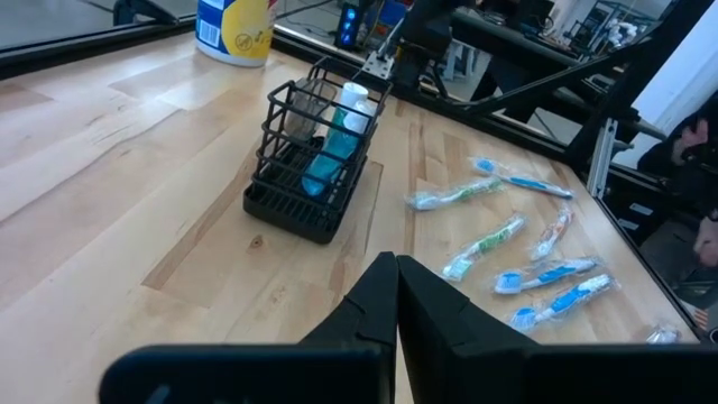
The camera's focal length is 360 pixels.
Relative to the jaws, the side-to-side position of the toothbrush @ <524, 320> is 115 millimetres right.
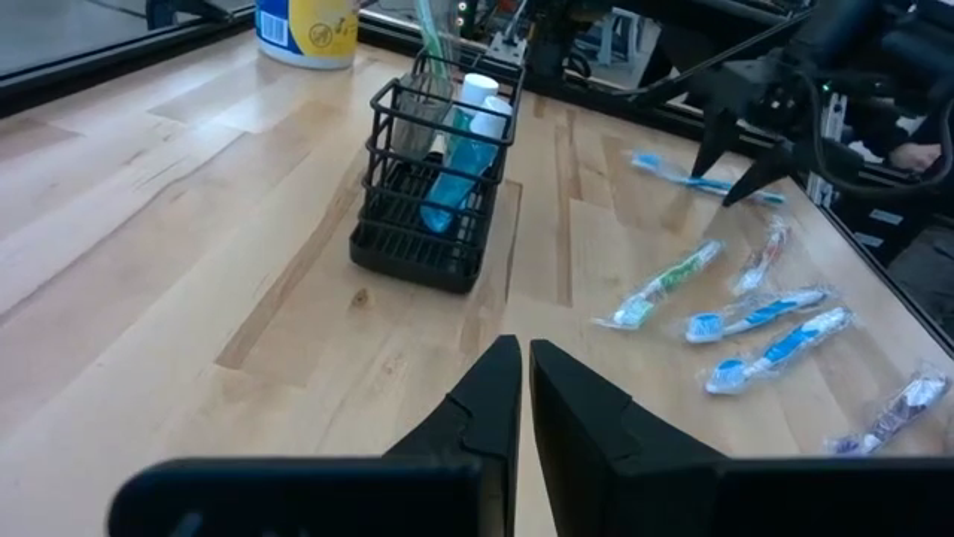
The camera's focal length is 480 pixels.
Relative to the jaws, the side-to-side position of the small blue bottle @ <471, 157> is 16 millimetres left.
